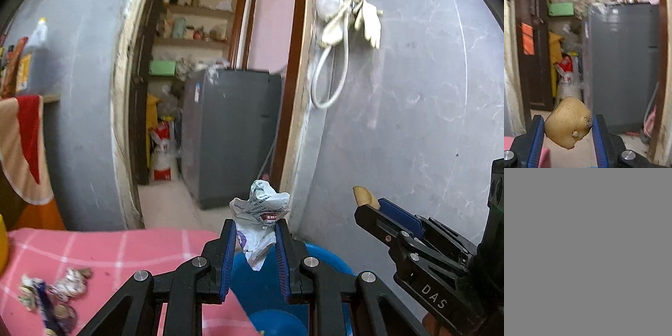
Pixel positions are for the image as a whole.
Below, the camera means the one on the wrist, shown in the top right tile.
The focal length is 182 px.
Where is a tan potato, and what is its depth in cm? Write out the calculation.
Position in the image: (568, 126)
Edge pixels: (553, 142), (585, 105)
Apparent size = √((585 − 553)² + (142 − 105)²) = 49 px
Real size ≈ 3.5 cm
Depth = focal length × real size ÷ apparent size = 182 × 3.5 ÷ 49 = 13.0 cm
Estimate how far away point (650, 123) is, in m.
1.05
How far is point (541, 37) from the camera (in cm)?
149.7
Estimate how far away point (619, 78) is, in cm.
107.2
